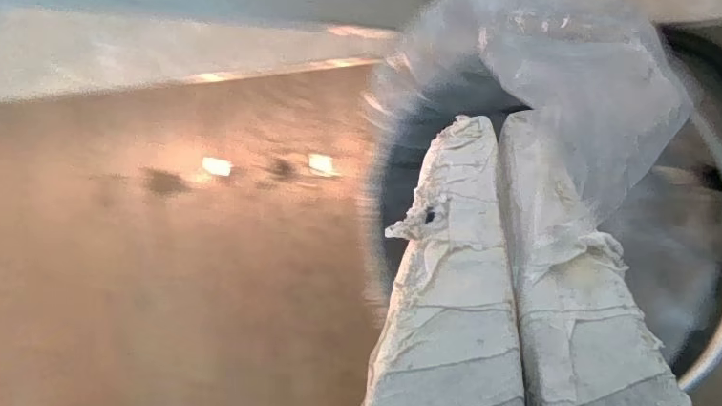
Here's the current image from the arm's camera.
How much distance separates the camera from the point at [219, 0]? Roughly is fine.
From the viewpoint of this photo, the point at [219, 0] is 16 inches away.
How much distance separates the camera from the point at [269, 167]? Roughly is fine.
From the viewpoint of this photo, the point at [269, 167] is 31 inches away.
How much distance separates the camera from the point at [11, 258]? Roughly is fine.
From the viewpoint of this photo, the point at [11, 258] is 47 inches away.
How much distance separates the camera from the point at [257, 232]? Roughly is fine.
From the viewpoint of this photo, the point at [257, 232] is 32 inches away.
How much distance separates the camera from the point at [77, 62]? Roughly is fine.
From the viewpoint of this photo, the point at [77, 62] is 39 inches away.
How much distance separates the camera from the point at [176, 316]? Roughly is fine.
From the viewpoint of this photo, the point at [176, 316] is 37 inches away.
How far is the point at [172, 156] from me, looking through this camera? Roughly is fine.
Seen from the camera, the point at [172, 156] lies at a depth of 35 inches.
In the actual world, the point at [176, 316] is how far from the point at [219, 0]? Roughly is fine.
Straight-line distance, the point at [176, 316] to the point at [219, 0]: 25 inches.
